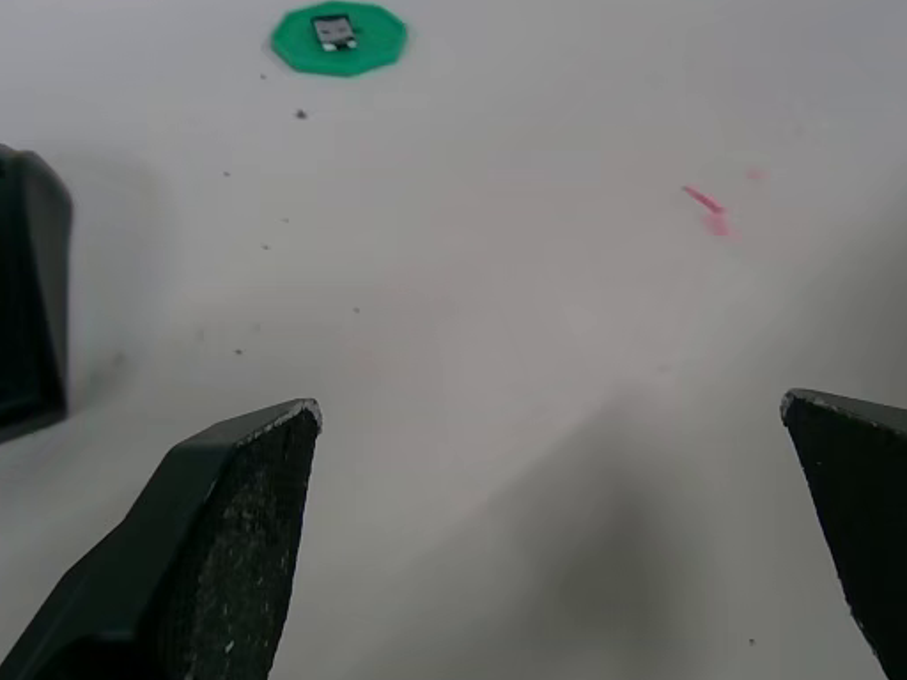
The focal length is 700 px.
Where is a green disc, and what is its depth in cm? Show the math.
Position in the image: (378, 38)
Opposite edges: (274, 32), (402, 44)
Size in the image = sqrt((402 - 274)**2 + (44 - 32)**2) = 129 px
Physical size ~ 4.7 cm
Depth = focal length * physical size / size in the image = 700 * 4.7 / 129 = 25.5 cm
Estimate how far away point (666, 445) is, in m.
0.148
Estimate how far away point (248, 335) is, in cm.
16.1
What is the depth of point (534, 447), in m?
0.147
